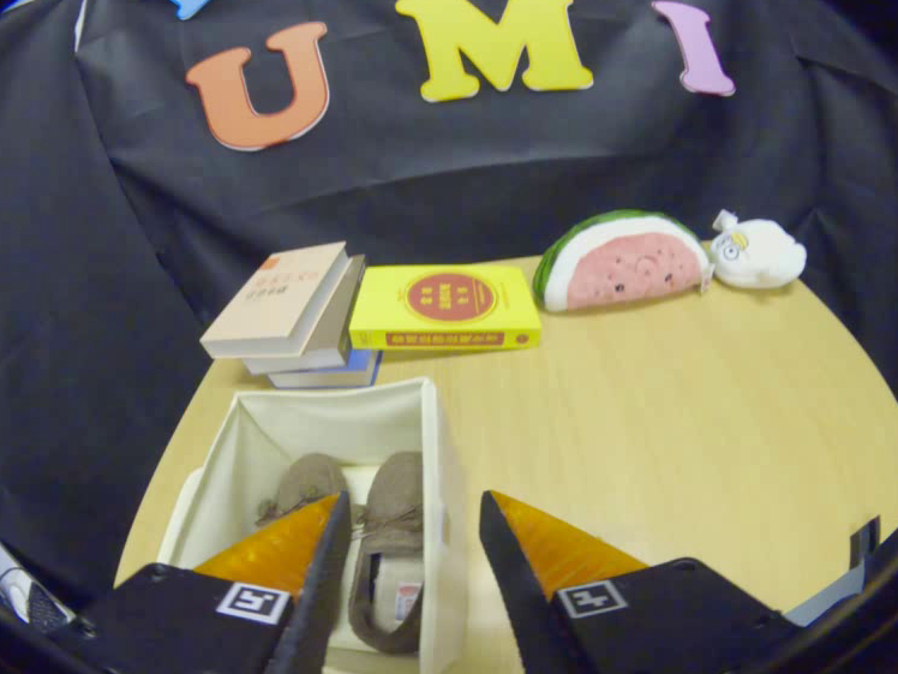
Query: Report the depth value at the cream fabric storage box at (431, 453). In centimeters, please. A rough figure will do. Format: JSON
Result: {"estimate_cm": 24}
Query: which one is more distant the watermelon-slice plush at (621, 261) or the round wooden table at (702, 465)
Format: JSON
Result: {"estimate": "watermelon-slice plush"}
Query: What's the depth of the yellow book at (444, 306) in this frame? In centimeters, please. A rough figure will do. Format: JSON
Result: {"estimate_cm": 55}
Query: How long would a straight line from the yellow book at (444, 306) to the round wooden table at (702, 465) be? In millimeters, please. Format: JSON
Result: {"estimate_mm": 416}
